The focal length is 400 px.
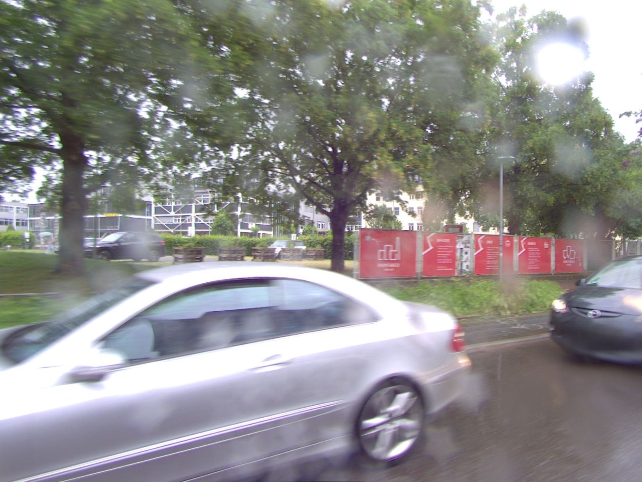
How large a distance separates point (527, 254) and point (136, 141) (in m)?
15.1

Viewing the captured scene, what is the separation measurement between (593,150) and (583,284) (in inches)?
539

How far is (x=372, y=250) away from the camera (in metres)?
12.1

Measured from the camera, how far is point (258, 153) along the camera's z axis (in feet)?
55.5

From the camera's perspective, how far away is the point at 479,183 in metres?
19.7

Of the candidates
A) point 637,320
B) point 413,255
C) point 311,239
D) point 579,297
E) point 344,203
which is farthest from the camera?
point 311,239

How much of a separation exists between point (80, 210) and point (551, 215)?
22225 millimetres

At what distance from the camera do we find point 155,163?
1818 centimetres

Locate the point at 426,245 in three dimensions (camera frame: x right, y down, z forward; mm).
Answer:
(3580, 153, 13300)

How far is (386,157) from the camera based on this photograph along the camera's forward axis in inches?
380

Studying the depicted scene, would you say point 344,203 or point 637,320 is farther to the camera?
point 344,203

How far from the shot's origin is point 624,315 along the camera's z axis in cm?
500

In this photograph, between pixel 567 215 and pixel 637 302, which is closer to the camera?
pixel 637 302

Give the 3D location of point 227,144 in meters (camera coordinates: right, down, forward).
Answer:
(-1.74, -1.73, 7.42)

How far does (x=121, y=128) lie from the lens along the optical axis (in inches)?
249

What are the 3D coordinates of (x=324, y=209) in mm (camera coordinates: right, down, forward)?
(125, -1166, 15193)

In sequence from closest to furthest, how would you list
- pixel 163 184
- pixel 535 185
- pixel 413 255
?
pixel 413 255 → pixel 163 184 → pixel 535 185

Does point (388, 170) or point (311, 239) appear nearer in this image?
point (388, 170)

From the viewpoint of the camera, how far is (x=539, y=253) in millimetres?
16447

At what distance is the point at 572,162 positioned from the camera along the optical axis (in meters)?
15.9

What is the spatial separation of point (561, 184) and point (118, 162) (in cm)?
1974

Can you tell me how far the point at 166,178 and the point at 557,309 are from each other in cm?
1726

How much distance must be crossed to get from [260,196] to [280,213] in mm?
1341
